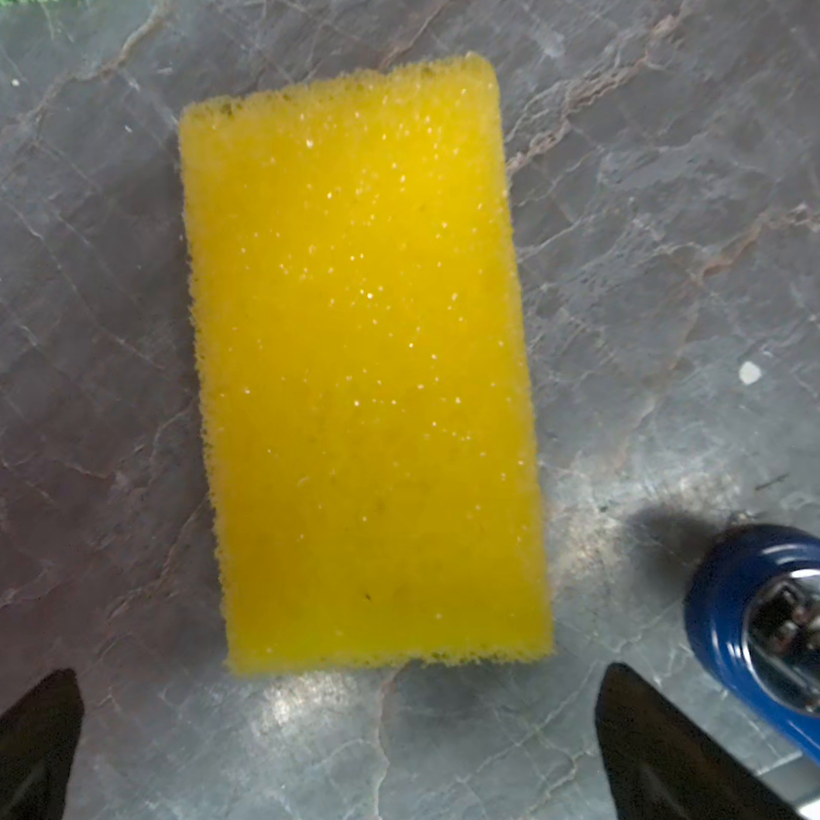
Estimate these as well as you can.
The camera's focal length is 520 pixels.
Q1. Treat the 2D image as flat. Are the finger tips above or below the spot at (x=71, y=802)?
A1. Above

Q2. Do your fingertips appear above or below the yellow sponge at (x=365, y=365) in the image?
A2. Below

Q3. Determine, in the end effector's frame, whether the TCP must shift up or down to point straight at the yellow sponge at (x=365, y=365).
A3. Up

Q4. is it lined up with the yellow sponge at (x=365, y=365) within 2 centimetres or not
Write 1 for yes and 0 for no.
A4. 0

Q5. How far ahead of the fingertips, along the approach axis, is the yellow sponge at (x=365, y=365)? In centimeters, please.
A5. Roughly 4.2 centimetres

